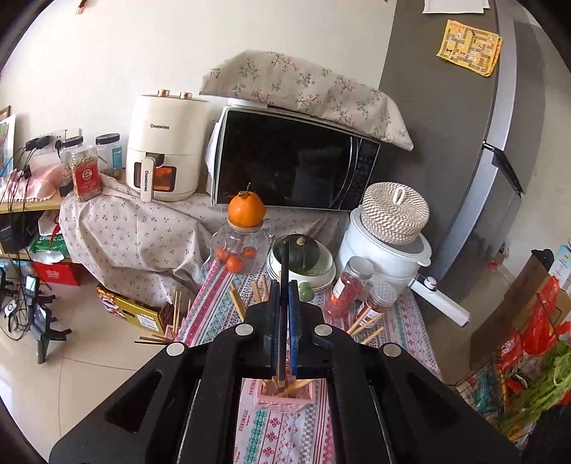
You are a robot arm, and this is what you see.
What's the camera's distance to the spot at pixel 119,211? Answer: 49.3 cm.
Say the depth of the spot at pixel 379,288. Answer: 43.2 cm.
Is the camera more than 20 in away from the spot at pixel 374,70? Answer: Yes.
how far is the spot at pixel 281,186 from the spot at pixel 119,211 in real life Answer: 47.5 cm.
